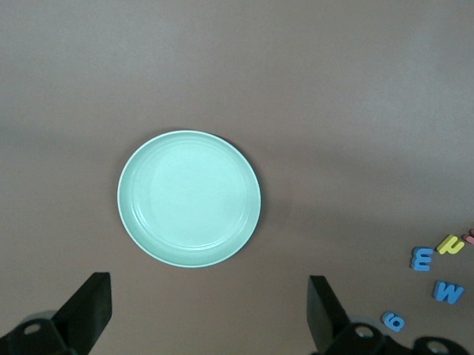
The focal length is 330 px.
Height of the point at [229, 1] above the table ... 0.0 inches
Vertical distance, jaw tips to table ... 12.5 inches
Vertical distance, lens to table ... 18.3 inches
